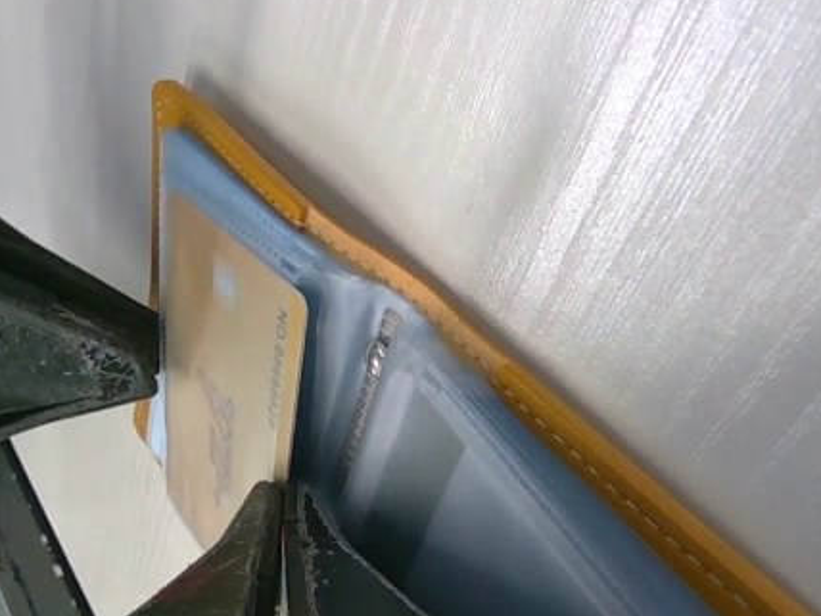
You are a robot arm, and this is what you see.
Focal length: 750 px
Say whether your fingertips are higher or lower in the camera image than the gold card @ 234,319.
lower
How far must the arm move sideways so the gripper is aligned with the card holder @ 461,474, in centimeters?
right by 2.6 cm
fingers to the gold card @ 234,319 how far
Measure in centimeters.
approximately 3.6 cm
